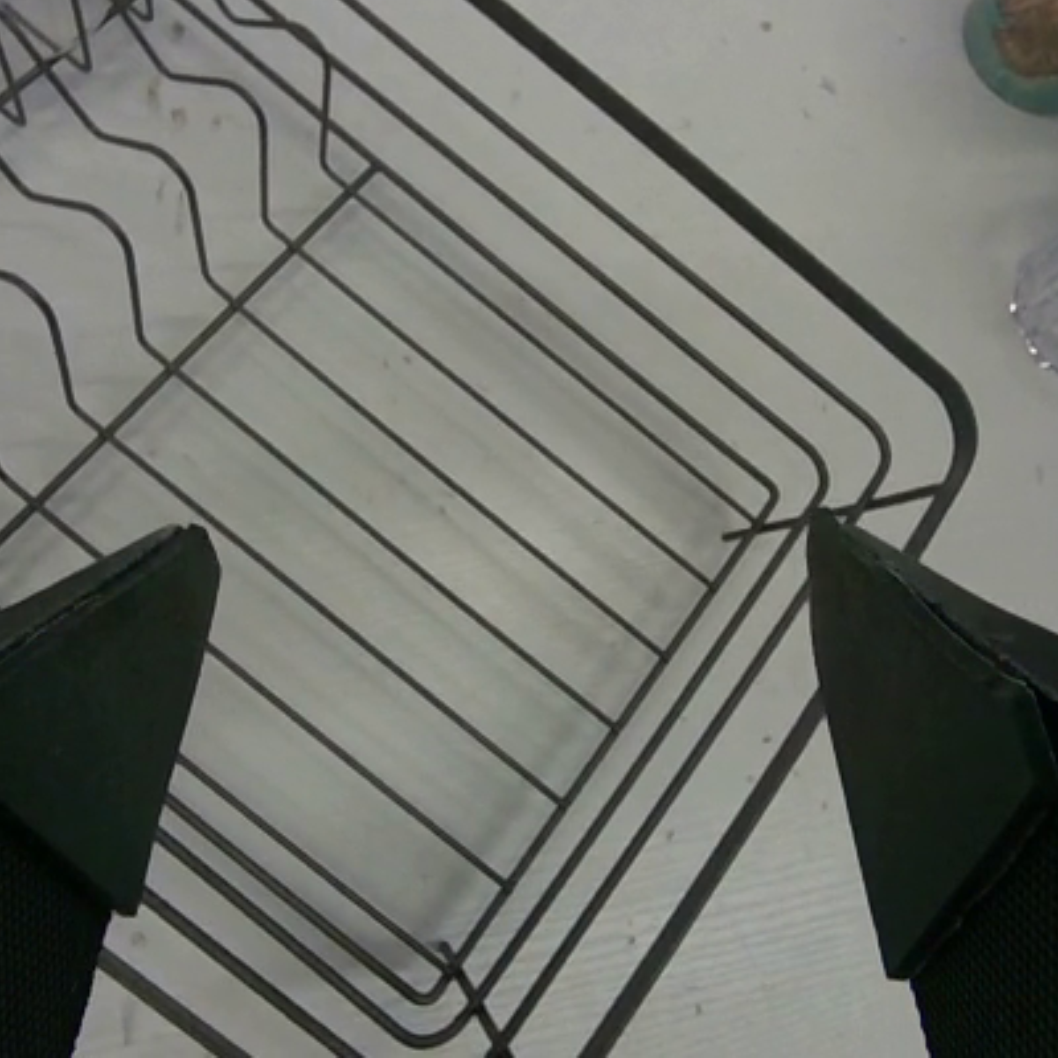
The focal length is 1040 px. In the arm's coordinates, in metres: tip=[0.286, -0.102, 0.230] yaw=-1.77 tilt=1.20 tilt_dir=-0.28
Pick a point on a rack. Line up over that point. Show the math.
Rack: pixel (226, 263)
Going straight down, the gripper lands at: (382, 721)
Gap right in the image ≈ -0.067 m
Gap up in the image ≈ 0.160 m
Image right, in the arm's axes = (cos(yaw), sin(yaw)) = (cos(-1.77), sin(-1.77)) = (-0.198, -0.980)
Image up, in the arm's axes = (-sin(yaw), cos(yaw)) = (0.980, -0.198)
Move = gap right × image right + gap up × image up = -0.067 × (-0.198, -0.980) + 0.160 × (0.980, -0.198) = (0.170, 0.034) m
New position = tip + move = (0.286, -0.102) + (0.170, 0.034) = (0.456, -0.068) m
Distance to move = √(0.170² + 0.034²) = 0.173 m
Lined up to begin with (within 0.02 m)? 0.173 ≥ 0.02, so no
